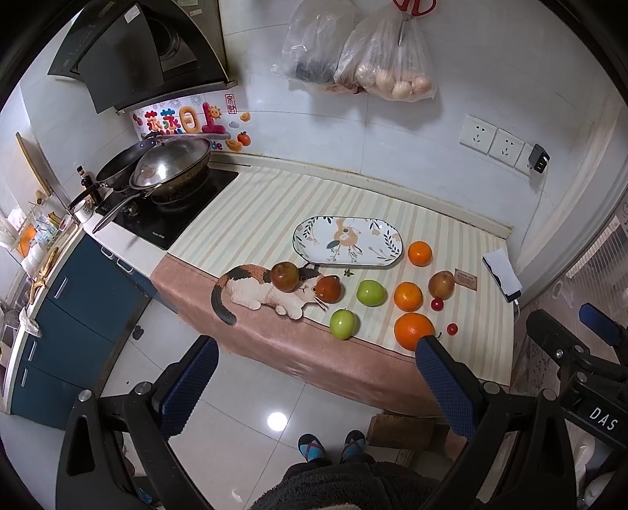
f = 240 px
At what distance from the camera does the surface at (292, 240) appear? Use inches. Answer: 23.2
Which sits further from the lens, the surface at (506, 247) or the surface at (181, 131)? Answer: surface at (181, 131)
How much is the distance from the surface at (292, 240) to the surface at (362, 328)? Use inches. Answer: 10.6
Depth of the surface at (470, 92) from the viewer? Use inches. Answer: 14.5
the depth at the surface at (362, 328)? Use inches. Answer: 19.1
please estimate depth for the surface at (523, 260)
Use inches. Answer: 21.0
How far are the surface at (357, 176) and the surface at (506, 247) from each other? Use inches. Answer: 21.7
